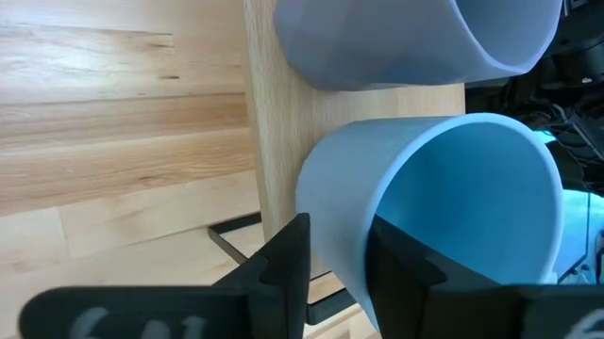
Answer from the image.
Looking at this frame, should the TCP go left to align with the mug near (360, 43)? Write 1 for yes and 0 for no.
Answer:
0
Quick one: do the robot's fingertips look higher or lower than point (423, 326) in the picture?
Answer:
higher
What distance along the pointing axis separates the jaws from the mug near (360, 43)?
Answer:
30 millimetres
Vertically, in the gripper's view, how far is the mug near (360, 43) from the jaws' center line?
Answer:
62 millimetres up
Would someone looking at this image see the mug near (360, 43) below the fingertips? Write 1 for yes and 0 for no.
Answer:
0
